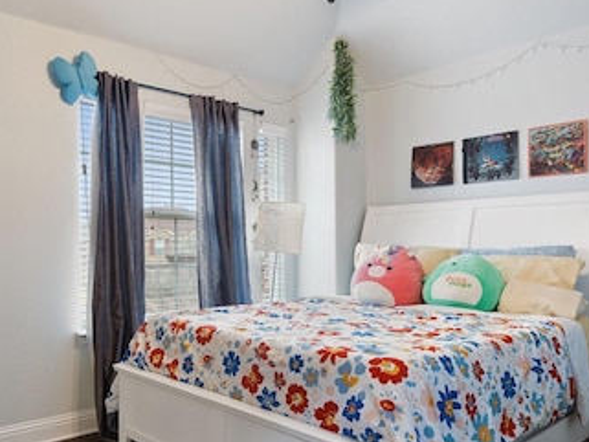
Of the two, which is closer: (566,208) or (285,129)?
(566,208)

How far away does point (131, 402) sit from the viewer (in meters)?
2.59

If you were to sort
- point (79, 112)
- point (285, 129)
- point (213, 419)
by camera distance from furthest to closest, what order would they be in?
point (285, 129)
point (79, 112)
point (213, 419)

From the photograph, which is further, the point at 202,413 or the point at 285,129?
the point at 285,129

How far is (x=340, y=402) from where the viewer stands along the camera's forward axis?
1779 mm

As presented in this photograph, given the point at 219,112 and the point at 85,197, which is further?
the point at 219,112

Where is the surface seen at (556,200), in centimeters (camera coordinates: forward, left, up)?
(360, -155, 11)

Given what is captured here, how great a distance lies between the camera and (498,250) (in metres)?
3.62

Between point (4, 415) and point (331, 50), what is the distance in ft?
11.3

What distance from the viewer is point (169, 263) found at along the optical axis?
3.58m

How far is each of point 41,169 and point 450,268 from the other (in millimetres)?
2422

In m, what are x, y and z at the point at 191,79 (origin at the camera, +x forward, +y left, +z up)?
(3.74, 0.74, 0.98)

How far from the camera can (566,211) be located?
140 inches

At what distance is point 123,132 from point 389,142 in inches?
84.3

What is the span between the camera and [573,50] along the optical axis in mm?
3642

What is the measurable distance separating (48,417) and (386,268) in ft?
7.19

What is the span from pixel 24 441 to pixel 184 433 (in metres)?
1.13

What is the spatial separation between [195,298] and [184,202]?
26.8 inches

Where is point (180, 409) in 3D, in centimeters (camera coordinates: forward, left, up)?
(231, 52, -85)

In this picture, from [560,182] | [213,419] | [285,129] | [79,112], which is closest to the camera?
[213,419]

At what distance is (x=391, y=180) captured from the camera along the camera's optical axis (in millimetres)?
4402

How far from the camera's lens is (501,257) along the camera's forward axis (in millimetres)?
3399

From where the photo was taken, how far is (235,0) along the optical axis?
3552mm
